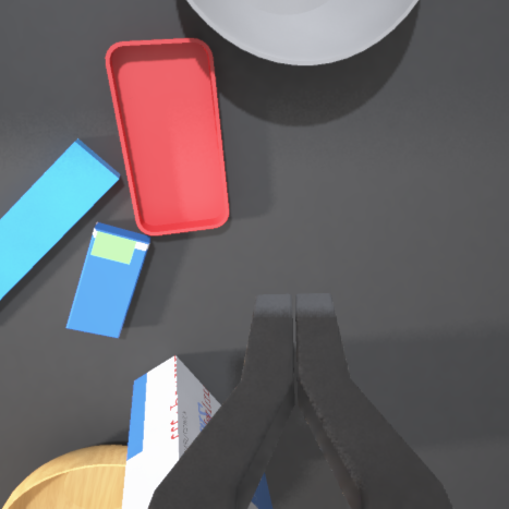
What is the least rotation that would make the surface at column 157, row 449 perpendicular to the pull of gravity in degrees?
about 90°
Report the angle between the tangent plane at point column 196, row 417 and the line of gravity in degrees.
about 0°
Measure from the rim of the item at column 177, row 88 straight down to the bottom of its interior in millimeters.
about 10 millimetres
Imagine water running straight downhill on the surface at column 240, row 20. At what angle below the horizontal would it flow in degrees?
about 56°
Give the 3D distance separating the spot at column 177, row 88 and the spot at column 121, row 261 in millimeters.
about 96 millimetres
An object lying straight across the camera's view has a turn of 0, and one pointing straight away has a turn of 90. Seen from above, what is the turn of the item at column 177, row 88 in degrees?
about 86°
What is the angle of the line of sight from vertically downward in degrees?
about 26°
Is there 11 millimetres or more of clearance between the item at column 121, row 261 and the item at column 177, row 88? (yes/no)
no
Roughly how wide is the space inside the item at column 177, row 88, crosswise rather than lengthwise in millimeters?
about 45 millimetres
